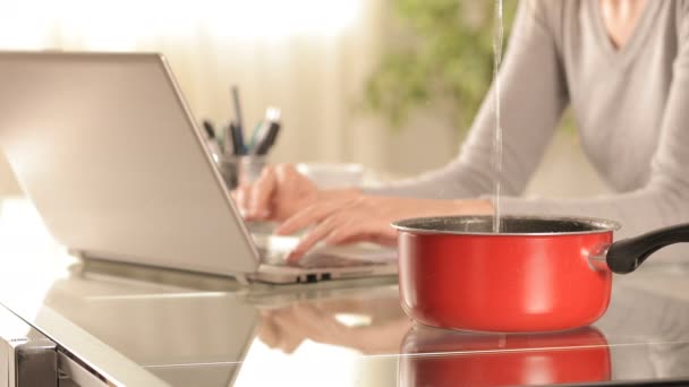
How far away from the viewer does the spot at pixel [646, 137] sit? Answer in a sentence.
It's about 2.02 metres away.
Where along the depth axis is the saucepan rim located at [468, 220], counting from the camera? Tell me briefly.
Close to 1.29 metres.
Tell me how far into the scene the pen holder located at [239, 169] sits, measured from the camera. Tell me briefly.
2.24 metres from the camera.
the depth at the pen located at [238, 123]? Tell me briefly.
2.34 metres, roughly.
How far away from the viewer does the spot at pixel [636, 105] sit? Answer in a sentence.
I'd say 2.06 metres.
Let me know the depth of the spot at pixel [551, 41]. Tell me briefly.
Close to 2.19 metres.
